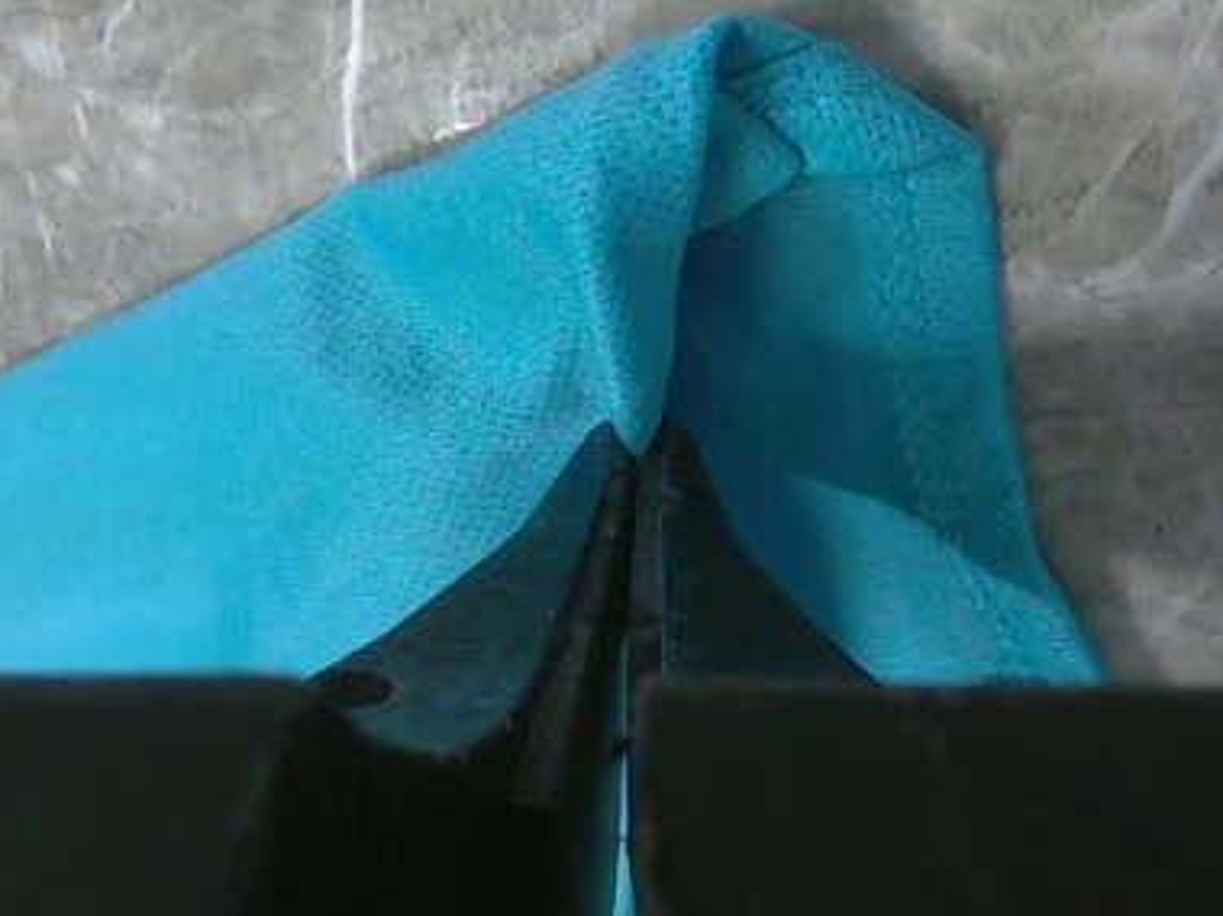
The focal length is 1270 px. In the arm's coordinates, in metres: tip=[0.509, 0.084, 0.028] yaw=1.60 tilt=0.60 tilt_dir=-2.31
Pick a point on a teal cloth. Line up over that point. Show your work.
Teal cloth: at (730, 233)
Spot straight below the gripper: (685, 405)
Error right in the image ≈ 0.008 m
Error up in the image ≈ 0.027 m
Image right, in the arm's axes = (cos(yaw), sin(yaw)) = (cos(1.60), sin(1.60)) = (-0.029, 1.000)
Image up, in the arm's axes = (-sin(yaw), cos(yaw)) = (-1.000, -0.029)
Move = error right * image right + error up * image up = 0.008 * (-0.029, 1.000) + 0.027 * (-1.000, -0.029) = (-0.027, 0.007) m
New position = tip + move = (0.509, 0.084) + (-0.027, 0.007) = (0.482, 0.091) m
Length of the move = sqrt((-0.027)^2 + 0.007^2) = 0.028 m
Lined up to begin with (within 0.02 m)? 0.028 >= 0.02, so no
